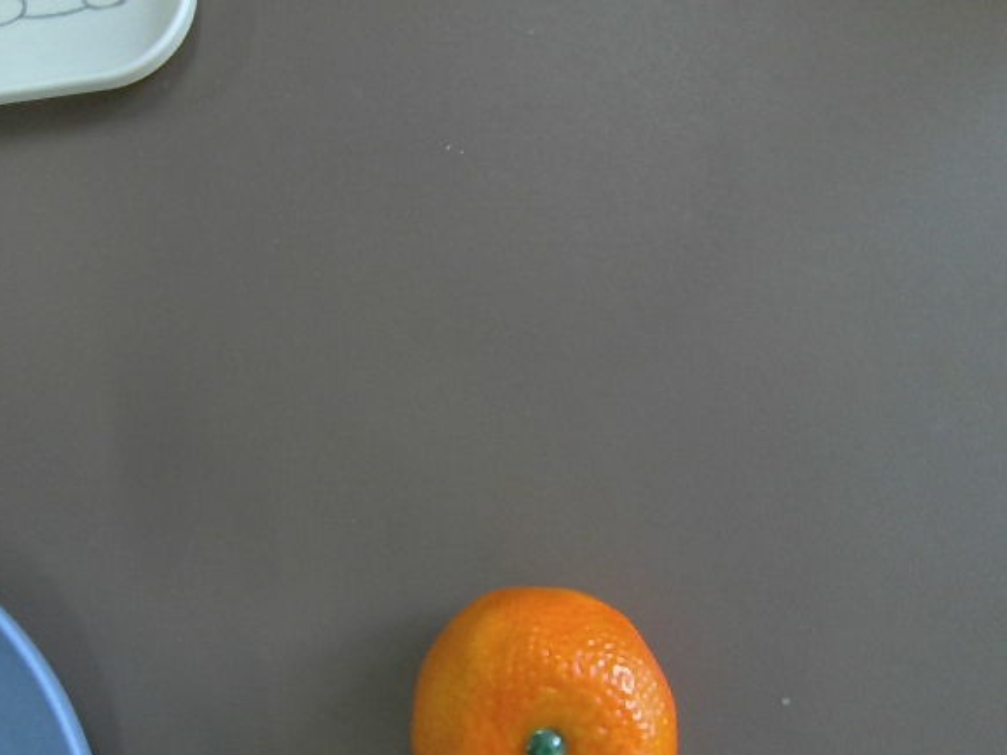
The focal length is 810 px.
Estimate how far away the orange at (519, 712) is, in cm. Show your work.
Real size ≈ 6.8 cm
Edge pixels: (413, 712), (675, 712)
Size in pixels = 675 - 413 = 262 px
Depth = focal length × real size / size in pixels = 810 × 6.8 / 262 = 21.0 cm
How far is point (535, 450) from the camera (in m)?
0.260
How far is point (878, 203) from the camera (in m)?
0.255
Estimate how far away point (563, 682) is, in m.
0.197
